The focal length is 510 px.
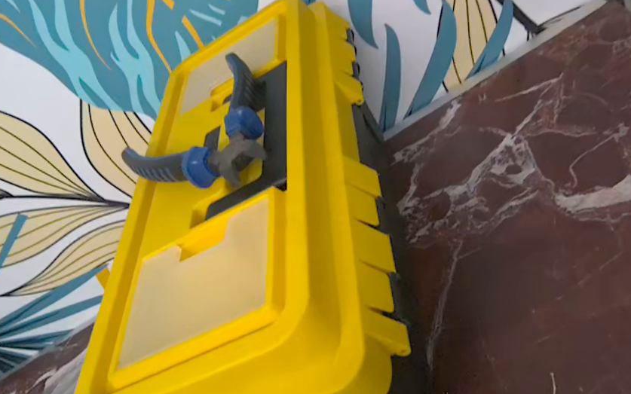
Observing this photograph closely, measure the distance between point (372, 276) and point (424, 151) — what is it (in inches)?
11.18

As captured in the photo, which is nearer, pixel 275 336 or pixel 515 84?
pixel 275 336

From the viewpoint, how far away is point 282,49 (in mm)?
398

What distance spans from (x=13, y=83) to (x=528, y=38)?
537 mm

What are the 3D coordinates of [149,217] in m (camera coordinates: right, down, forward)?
(-0.110, 0.012, 0.346)

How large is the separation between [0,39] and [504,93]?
48.3cm

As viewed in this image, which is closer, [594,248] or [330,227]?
[330,227]

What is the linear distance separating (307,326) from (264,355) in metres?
0.021

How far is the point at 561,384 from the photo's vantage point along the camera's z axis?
31.6 cm

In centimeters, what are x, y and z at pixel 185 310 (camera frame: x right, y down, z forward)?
(-6.7, 5.5, 26.9)

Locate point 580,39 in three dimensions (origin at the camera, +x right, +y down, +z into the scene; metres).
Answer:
(0.261, -0.145, 0.486)

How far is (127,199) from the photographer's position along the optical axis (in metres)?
0.604

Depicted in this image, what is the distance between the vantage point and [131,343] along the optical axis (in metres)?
0.275

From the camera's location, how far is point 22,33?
19.09 inches

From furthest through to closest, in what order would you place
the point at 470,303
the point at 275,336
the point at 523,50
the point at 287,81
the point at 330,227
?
the point at 523,50
the point at 470,303
the point at 287,81
the point at 330,227
the point at 275,336

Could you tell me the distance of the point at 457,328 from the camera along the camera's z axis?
378mm

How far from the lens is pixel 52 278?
654mm

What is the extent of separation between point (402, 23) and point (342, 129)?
0.796 feet

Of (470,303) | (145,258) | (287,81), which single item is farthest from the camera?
(470,303)

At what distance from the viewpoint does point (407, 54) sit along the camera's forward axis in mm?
545

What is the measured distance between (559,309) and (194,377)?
250mm

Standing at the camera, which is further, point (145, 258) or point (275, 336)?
point (145, 258)

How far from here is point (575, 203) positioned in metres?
0.385
